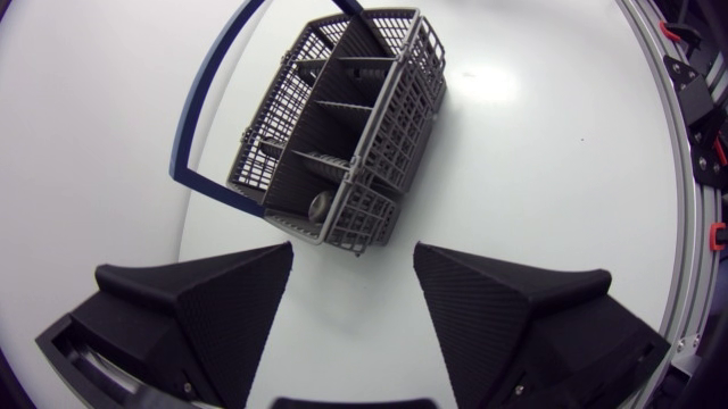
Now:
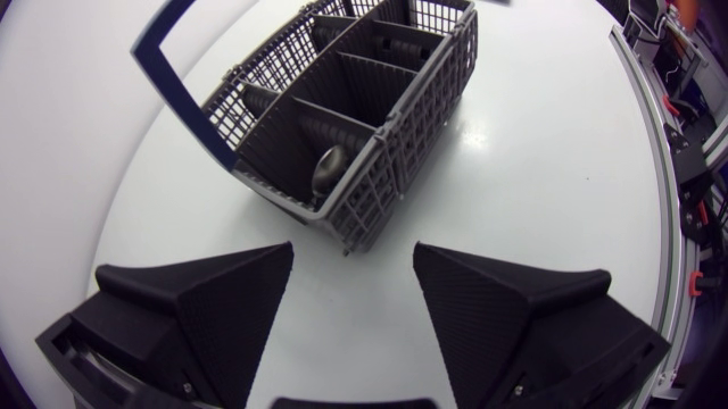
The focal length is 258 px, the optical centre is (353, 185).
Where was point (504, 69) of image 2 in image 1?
[484, 44]
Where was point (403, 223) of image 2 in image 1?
[410, 217]
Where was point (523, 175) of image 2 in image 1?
[513, 152]
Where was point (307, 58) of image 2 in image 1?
[303, 96]
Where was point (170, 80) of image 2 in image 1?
[198, 180]
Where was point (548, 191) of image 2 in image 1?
[540, 162]
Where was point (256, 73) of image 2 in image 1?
[265, 127]
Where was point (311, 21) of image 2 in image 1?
[294, 66]
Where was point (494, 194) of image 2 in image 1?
[486, 177]
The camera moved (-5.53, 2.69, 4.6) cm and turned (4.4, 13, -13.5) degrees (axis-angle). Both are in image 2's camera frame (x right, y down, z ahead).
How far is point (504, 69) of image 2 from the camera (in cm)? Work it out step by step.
Match in image 1: (484, 44)
Lens distortion: too large to triangulate
Depth by eye ~ 26.8 cm
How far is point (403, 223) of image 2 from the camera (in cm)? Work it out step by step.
Match in image 1: (410, 217)
Lens distortion: small
Corrected for the turn = (410, 217) rotated by (-4.4, -13, 13.5) degrees = (340, 242)
Shift in x = 340 - 403 = -63 px
Pixels from centre = 340 - 353 = -13 px
Depth = (focal length * move right - pixels from centre * move ahead) / shift = (258 * (-5.53) - (-13) * 4.6) / (-63) = (-1426.74 - (-59.8)) / (-63) = -1366.94 / (-63) = 21.7 cm
